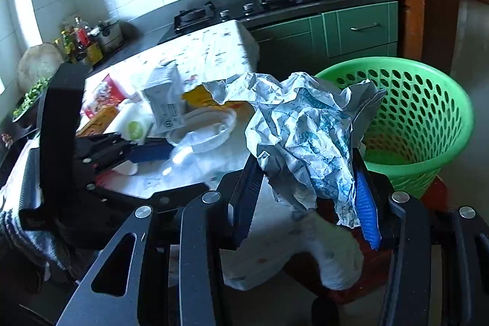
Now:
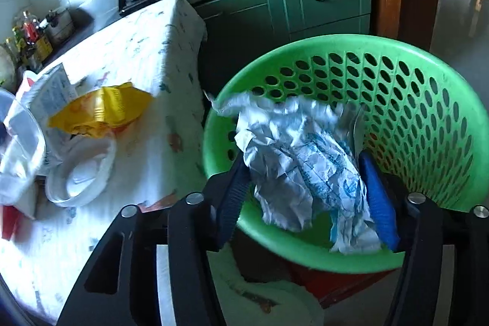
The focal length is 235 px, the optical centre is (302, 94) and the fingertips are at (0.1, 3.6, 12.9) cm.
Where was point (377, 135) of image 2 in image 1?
[401, 131]
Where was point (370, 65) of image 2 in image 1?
[396, 78]
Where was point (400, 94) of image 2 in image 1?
[417, 98]
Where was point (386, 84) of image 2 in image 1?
[407, 91]
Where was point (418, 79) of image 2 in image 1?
[429, 86]
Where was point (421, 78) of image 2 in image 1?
[430, 85]
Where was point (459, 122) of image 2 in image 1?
[458, 119]
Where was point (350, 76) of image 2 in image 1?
[383, 86]
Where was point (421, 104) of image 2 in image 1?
[431, 104]
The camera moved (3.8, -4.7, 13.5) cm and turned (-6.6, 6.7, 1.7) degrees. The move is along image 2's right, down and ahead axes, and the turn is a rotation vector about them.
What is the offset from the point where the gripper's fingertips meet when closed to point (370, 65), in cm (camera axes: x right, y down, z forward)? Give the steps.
In image 1: (396, 78)
Lens distortion: small
With the camera's turn undone = (396, 78) rotated by (6.6, -6.7, -1.7) degrees = (366, 49)
Shift in y = 49 − 65 = -16 px
Pixels from centre = 49 − 94 = -45 px
Depth = (focal length × move down − pixels from centre × move ahead) ÷ shift = (235 × (-4.7) − (-45) × 13.5) ÷ (-16) = (-1104.5 − (-607.5)) ÷ (-16) = -497 ÷ (-16) = 31.1 cm
Right of the camera ≈ 9.3 cm
Down from the camera ≈ -3.9 cm
Offset = (right, down, depth) − fingertips = (9.3, -3.9, 31.1) − (0.1, 3.6, 12.9) = (9.2, -7.5, 18.2) cm
Between the fingers? no
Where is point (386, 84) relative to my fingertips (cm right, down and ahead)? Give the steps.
In image 1: (407, 91)
Lens distortion: small
With the camera's turn undone = (407, 91) rotated by (6.6, -6.7, -1.7) degrees = (376, 62)
Shift in y = 62 − 84 = -22 px
Pixels from centre = 62 − 94 = -32 px
Depth = (focal length × move down − pixels from centre × move ahead) ÷ shift = (235 × (-4.7) − (-32) × 13.5) ÷ (-22) = (-1104.5 − (-432)) ÷ (-22) = -672.5 ÷ (-22) = 30.6 cm
Right of the camera ≈ 11.5 cm
Down from the camera ≈ -1.4 cm
Offset = (right, down, depth) − fingertips = (11.5, -1.4, 30.6) − (0.1, 3.6, 12.9) = (11.4, -5.0, 17.7) cm
Between the fingers? no
